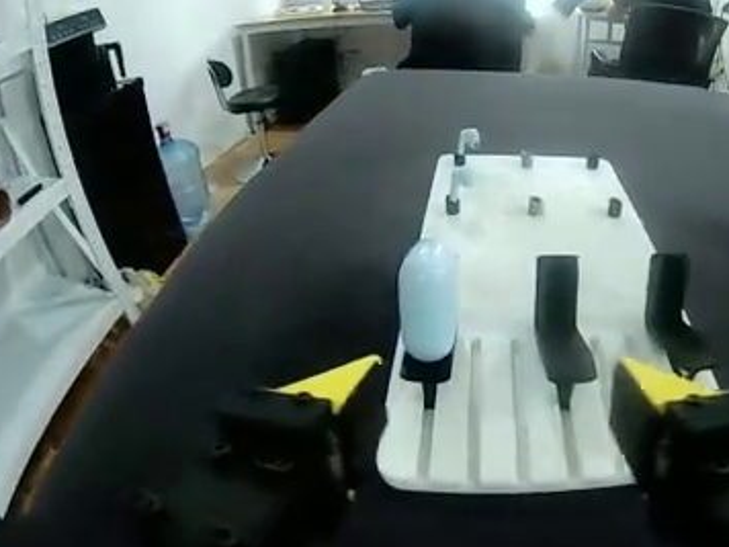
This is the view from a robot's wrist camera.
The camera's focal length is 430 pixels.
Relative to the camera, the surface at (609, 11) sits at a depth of 1.50 m.
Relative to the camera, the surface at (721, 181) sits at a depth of 0.29 m.
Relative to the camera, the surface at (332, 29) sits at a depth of 2.35 m.
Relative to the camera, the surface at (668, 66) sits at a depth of 1.21 m.
